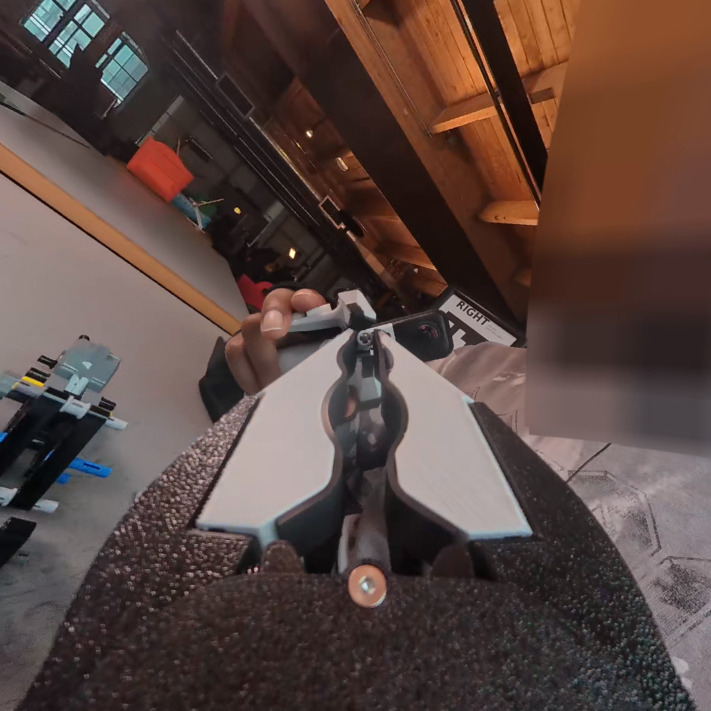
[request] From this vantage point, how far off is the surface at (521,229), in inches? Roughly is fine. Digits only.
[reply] 171
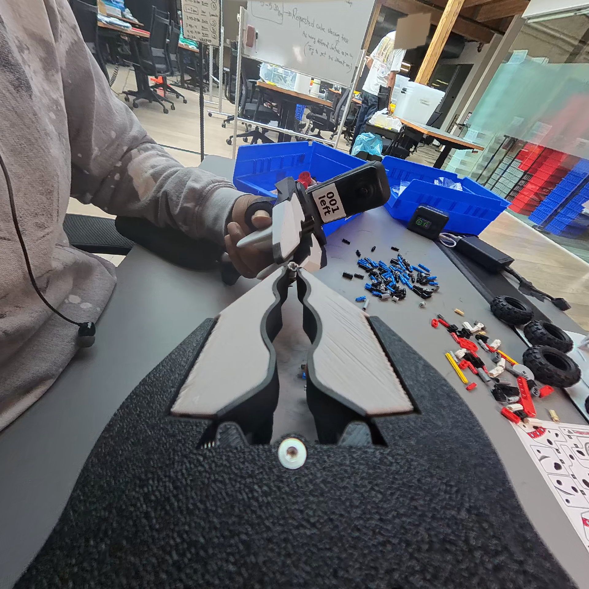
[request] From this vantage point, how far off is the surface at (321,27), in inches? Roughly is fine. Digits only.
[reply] 72
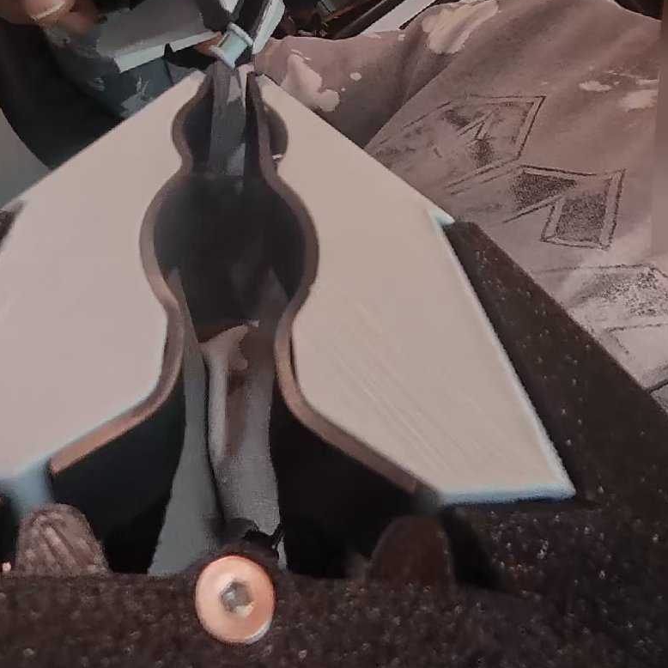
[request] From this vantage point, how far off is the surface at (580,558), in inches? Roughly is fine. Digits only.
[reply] 3
